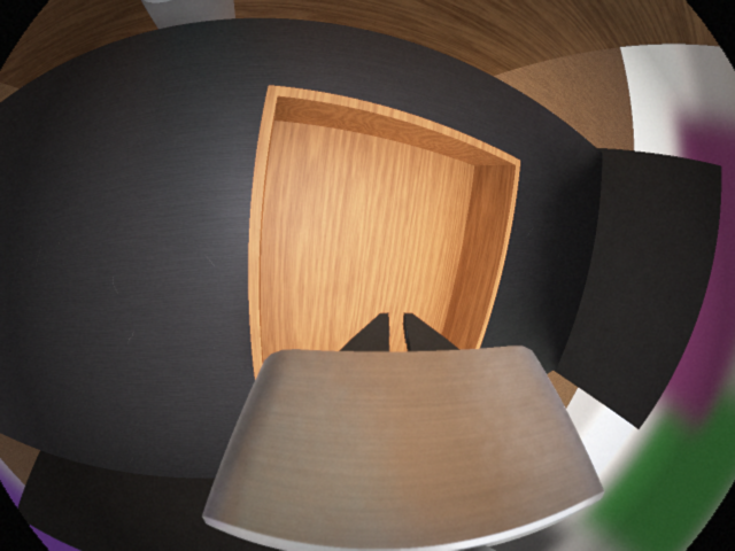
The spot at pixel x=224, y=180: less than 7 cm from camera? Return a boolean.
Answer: False
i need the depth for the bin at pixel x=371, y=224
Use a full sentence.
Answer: Seen from the camera, the bin at pixel x=371, y=224 lies at a depth of 22.4 cm.
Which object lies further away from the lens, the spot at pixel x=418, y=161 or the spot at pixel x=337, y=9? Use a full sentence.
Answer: Between the spot at pixel x=337, y=9 and the spot at pixel x=418, y=161, the one that lies farther from the camera is the spot at pixel x=337, y=9.
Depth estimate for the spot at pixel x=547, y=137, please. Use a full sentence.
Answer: From where the picture was taken, the spot at pixel x=547, y=137 is about 27.9 cm away.
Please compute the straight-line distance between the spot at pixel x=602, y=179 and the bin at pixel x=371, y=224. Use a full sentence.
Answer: The straight-line distance between the spot at pixel x=602, y=179 and the bin at pixel x=371, y=224 is 54.8 cm.
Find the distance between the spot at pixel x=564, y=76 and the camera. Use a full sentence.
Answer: The spot at pixel x=564, y=76 is at a depth of 120.2 cm.
